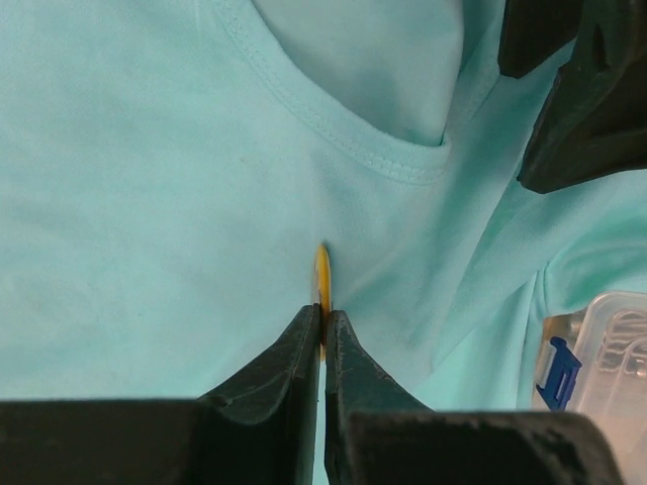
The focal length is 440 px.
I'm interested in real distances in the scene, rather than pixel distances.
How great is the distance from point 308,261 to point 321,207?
2.5 cm

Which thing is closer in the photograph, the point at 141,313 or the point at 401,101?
the point at 401,101

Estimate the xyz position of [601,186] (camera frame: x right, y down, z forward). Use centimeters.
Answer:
(10.9, -2.2, 16.4)

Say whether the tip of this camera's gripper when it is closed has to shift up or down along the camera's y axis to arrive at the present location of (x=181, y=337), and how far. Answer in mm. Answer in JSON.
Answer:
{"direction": "down", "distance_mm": 22}

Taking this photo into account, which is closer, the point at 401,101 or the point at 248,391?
the point at 248,391

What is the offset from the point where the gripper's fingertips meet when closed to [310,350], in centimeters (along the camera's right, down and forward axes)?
(-0.4, 0.1, -4.1)

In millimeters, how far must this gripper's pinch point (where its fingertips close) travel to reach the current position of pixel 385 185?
55

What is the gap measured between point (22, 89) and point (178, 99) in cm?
6.3

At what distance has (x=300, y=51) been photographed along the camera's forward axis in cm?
16.0

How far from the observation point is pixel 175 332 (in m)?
0.22

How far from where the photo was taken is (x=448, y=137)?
163mm

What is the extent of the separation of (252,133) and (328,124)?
32 mm

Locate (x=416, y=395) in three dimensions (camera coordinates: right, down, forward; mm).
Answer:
(47, 77, 216)

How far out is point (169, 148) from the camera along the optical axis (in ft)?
0.61

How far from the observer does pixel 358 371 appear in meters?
0.09

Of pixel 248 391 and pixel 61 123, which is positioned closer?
pixel 248 391

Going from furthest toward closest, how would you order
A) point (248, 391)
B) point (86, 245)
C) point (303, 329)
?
point (86, 245), point (303, 329), point (248, 391)

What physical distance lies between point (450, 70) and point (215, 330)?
155 mm

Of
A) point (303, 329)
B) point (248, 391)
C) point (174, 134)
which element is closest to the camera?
point (248, 391)

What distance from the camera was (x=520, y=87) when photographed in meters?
0.16

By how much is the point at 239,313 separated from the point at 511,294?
12.4cm

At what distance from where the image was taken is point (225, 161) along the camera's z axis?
182 millimetres

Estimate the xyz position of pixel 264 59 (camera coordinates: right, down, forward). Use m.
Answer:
(-0.022, -0.068, 0.162)

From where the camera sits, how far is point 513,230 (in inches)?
6.87

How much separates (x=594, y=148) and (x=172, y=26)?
0.15m

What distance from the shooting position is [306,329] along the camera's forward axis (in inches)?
4.68

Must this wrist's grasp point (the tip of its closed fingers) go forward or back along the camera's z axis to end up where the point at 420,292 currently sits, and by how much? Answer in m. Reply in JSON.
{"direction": "forward", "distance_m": 0.034}
